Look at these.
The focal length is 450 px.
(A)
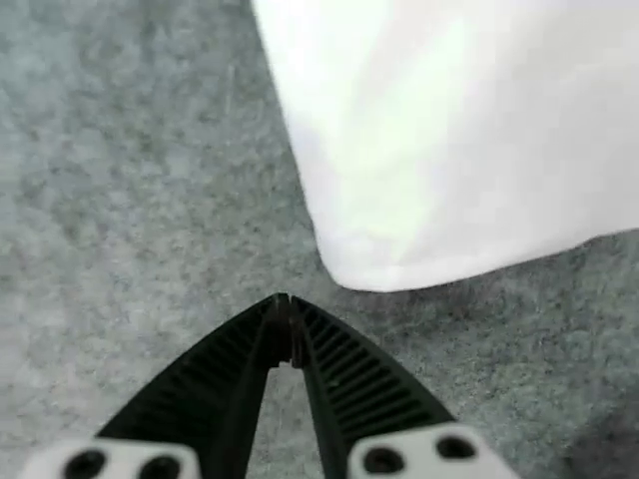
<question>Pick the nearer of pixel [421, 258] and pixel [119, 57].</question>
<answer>Pixel [119, 57].</answer>
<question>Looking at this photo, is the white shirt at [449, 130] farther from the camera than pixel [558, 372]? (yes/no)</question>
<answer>No.</answer>
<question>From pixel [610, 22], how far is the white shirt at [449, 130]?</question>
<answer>Approximately 52 mm.</answer>
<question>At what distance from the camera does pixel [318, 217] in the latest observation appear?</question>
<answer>Approximately 147 mm.</answer>
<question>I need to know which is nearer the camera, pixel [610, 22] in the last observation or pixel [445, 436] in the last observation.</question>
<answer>Pixel [445, 436] in the last observation.</answer>
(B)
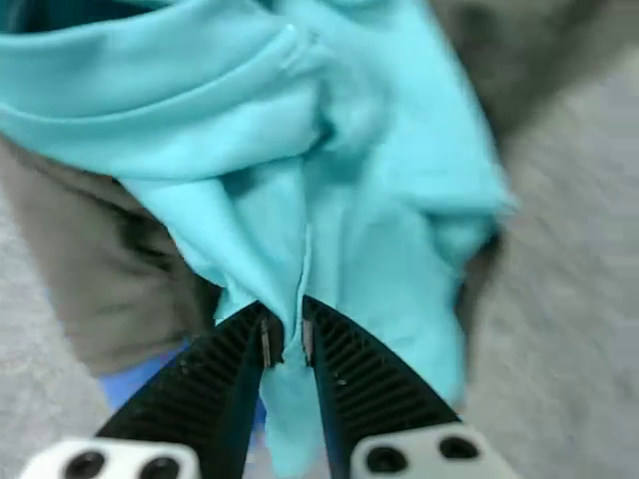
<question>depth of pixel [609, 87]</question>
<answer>Approximately 209 mm.</answer>
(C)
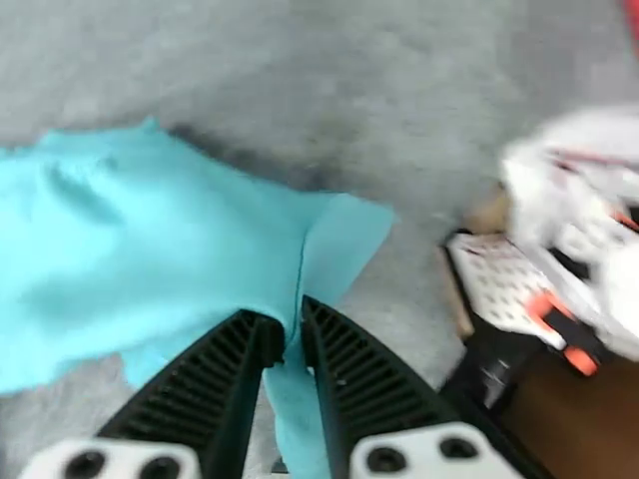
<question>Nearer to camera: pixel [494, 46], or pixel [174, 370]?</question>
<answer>Pixel [174, 370].</answer>
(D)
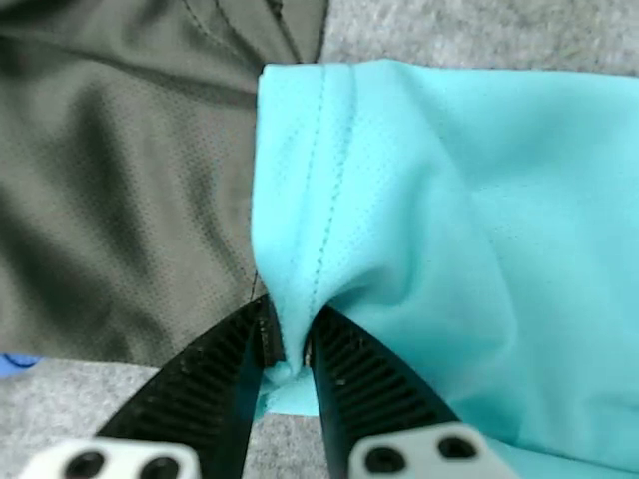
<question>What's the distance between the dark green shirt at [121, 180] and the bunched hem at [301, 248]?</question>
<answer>Approximately 48 mm.</answer>
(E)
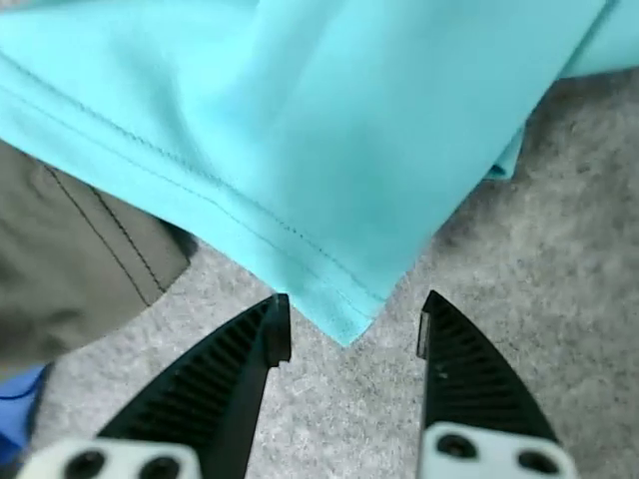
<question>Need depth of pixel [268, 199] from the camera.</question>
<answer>Approximately 131 mm.</answer>
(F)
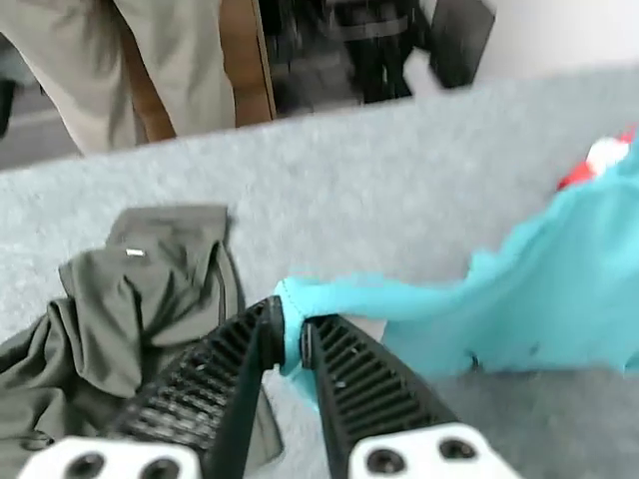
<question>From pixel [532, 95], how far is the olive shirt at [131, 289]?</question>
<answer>Approximately 500 mm.</answer>
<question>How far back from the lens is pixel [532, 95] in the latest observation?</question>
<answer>Approximately 550 mm.</answer>
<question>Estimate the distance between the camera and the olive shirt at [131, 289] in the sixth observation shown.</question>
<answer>Approximately 386 mm.</answer>
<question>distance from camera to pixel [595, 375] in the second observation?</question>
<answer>Approximately 219 mm.</answer>
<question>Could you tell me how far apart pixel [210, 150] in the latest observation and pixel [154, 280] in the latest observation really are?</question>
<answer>Approximately 219 mm.</answer>
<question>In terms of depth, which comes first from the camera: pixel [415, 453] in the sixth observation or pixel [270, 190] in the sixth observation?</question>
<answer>Pixel [415, 453] in the sixth observation.</answer>
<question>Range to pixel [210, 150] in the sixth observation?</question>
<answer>Approximately 560 mm.</answer>
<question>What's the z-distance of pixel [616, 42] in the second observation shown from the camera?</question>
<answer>Approximately 205 mm.</answer>
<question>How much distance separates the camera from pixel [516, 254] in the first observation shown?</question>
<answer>Approximately 154 mm.</answer>
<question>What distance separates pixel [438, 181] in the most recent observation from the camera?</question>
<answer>Approximately 496 mm.</answer>
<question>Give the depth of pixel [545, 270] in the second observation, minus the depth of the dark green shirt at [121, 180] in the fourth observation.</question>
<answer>100 mm.</answer>
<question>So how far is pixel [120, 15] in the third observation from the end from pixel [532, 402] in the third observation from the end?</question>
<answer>Approximately 147 mm.</answer>
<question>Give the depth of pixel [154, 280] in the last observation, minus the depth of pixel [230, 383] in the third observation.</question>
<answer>299 mm.</answer>
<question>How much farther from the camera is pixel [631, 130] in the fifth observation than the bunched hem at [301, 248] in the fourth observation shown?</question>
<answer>20 mm.</answer>
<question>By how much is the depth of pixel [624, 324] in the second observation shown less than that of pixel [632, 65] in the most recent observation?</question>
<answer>343 mm.</answer>
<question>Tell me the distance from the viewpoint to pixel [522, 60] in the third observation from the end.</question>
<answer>Approximately 125 mm.</answer>
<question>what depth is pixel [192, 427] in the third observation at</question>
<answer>Approximately 84 mm.</answer>
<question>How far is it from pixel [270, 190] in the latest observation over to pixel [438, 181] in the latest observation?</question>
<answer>Approximately 187 mm.</answer>
